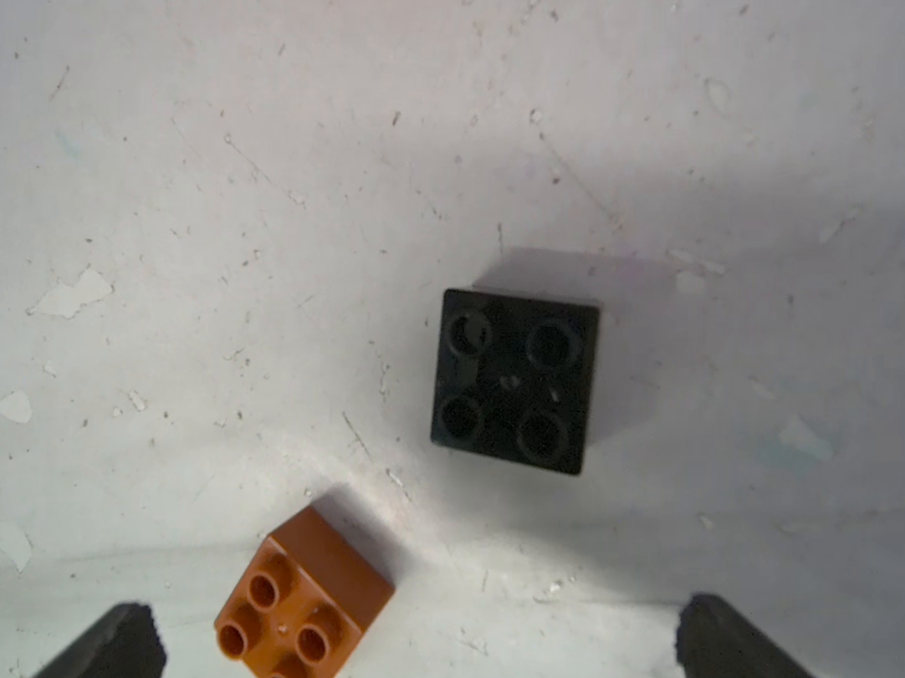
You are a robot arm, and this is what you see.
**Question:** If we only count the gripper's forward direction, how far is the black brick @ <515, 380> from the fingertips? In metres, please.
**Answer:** Looking down the gripper's axis, the fingertips are behind the black brick @ <515, 380> by 0.032 m.

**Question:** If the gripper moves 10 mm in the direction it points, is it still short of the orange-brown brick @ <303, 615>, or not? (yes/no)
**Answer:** Yes.

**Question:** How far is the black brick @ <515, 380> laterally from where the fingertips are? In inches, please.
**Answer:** The left/right gap between the gripper fingers and the black brick @ <515, 380> measures 0.8 in right.

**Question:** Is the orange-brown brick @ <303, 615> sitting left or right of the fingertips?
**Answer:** To grasp the orange-brown brick @ <303, 615>, the jaws have to slide left.

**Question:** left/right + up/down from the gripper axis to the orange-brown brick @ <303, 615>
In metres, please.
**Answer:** The alignment correction needed for the orange-brown brick @ <303, 615> in the gripper's own frame is 0.026 m left and 0.034 m down.

